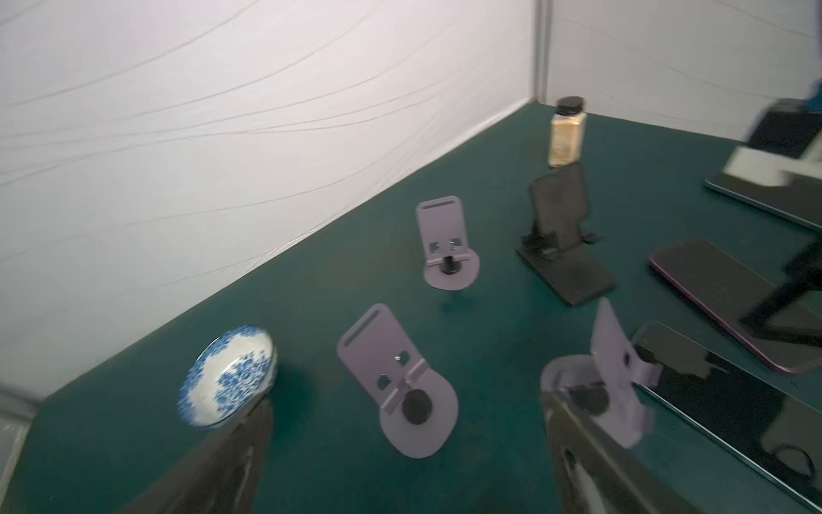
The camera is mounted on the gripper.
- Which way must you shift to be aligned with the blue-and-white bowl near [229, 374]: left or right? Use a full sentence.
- To center on the blue-and-white bowl, the arm must translate left.
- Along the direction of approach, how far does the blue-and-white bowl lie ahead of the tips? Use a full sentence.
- Moving straight along its axis, the tool tip reaches the level of the blue-and-white bowl after 22 centimetres.
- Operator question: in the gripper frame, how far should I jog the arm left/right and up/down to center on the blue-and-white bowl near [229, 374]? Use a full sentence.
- The sideways and vertical offset from the gripper's axis to the blue-and-white bowl near [229, 374] is 24 centimetres left and 23 centimetres down.
